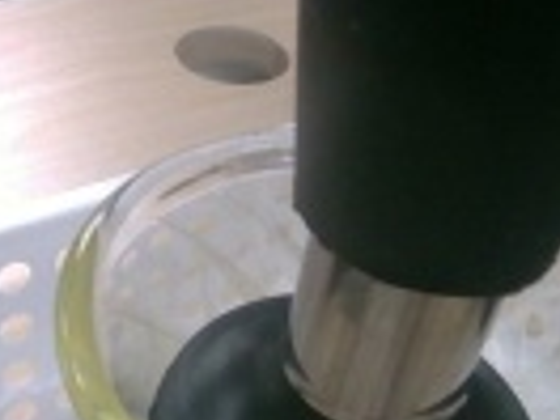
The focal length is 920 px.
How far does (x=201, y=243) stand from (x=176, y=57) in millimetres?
326

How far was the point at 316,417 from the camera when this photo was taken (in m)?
0.064

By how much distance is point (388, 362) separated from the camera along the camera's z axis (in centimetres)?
5.8

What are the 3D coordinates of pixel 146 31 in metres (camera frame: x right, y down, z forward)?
(-0.061, -0.079, 0.412)

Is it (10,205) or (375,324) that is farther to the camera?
(10,205)

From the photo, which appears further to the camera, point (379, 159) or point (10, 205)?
point (10, 205)

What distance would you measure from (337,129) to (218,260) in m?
0.037

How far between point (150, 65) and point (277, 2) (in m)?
0.092

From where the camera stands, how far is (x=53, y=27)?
0.401 m

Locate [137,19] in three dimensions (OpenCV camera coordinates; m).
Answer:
(-0.066, -0.086, 0.420)

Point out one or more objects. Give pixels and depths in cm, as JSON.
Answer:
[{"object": "tapered black rubber stopper", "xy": [498, 31], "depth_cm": 4.7}]

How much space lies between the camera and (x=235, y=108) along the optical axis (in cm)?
37.4

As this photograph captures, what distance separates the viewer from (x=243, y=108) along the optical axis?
0.375m

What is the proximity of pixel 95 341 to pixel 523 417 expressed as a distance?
3.6 cm

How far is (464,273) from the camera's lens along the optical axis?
52mm

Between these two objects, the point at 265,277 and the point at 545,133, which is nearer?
the point at 545,133

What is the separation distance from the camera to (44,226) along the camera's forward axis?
0.187 m

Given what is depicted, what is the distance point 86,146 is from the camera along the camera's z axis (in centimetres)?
33.7
